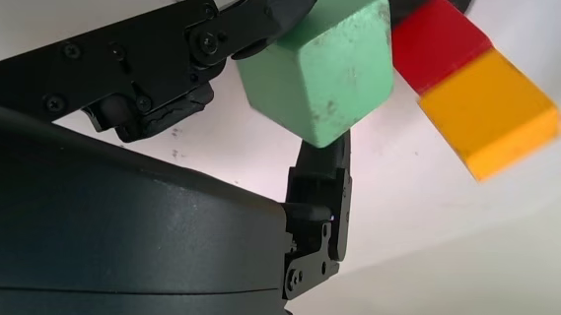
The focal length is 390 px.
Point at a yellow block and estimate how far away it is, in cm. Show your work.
Position in the image: (494, 117)
Edge pixels: (460, 70), (524, 155)
Size in pixels = √((524 − 460)² + (155 − 70)²) = 106 px
True size ≈ 5.2 cm
Distance from the camera = focal length × true size ÷ size in pixels = 390 × 5.2 ÷ 106 = 19.1 cm
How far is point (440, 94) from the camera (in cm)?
21.0
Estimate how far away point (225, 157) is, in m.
0.284
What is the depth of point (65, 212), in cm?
5.4
